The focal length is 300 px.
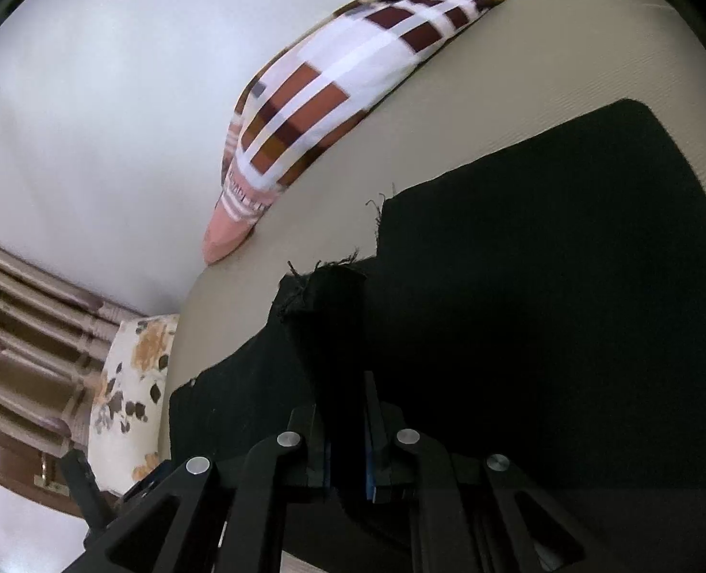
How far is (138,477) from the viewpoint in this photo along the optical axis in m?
0.503

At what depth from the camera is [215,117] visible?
505 millimetres

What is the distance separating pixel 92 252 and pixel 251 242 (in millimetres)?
781

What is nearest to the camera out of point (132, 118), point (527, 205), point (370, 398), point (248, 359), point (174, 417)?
point (370, 398)

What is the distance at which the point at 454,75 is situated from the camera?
0.254 metres

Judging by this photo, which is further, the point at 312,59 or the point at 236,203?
the point at 236,203

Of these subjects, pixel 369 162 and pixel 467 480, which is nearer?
pixel 467 480

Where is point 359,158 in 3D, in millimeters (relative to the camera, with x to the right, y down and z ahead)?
(9, -150, 321)

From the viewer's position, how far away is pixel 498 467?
0.208 feet

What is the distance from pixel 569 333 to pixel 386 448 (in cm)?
8.7

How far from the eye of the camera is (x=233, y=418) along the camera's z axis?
241 millimetres

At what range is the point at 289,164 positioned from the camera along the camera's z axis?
15.65 inches

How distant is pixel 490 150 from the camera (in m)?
0.187

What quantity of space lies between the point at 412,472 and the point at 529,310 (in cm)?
8.6

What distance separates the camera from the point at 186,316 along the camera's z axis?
27.82 inches

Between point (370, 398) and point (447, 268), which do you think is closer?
point (370, 398)

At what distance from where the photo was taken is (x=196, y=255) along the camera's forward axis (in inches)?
33.12

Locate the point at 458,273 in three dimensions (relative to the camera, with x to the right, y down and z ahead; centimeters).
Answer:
(5.6, -0.7, 14.7)

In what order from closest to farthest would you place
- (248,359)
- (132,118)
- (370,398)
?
(370,398) < (248,359) < (132,118)

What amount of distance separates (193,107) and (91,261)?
743 millimetres

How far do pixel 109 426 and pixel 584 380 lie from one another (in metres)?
1.031

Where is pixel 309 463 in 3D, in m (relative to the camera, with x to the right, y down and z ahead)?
(-0.012, 0.051, 0.073)

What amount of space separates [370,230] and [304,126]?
0.218 meters
